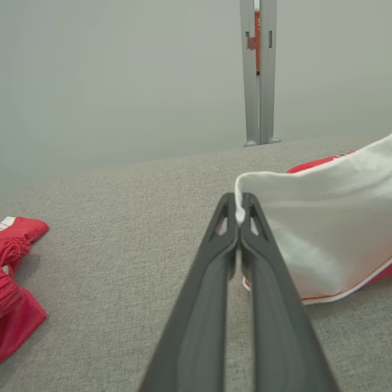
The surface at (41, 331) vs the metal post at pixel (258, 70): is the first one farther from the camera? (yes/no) no
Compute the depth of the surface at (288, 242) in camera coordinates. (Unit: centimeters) 12.2 cm
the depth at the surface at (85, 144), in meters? 0.699 m
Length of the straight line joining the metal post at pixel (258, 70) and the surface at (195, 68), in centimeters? 15.3 cm
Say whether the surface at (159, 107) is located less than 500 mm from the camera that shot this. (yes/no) no
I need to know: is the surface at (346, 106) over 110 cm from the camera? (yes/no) no
